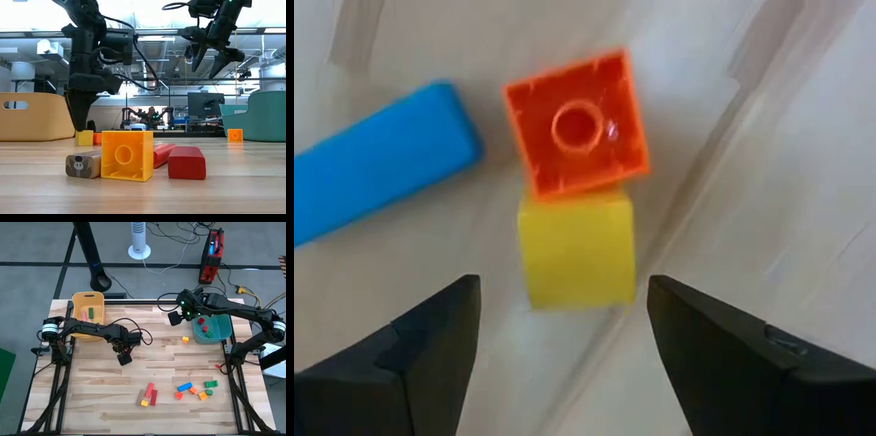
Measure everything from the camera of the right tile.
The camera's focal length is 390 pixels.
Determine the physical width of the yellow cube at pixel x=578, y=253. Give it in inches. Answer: 1.1
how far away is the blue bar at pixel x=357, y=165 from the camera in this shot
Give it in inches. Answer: 4.5
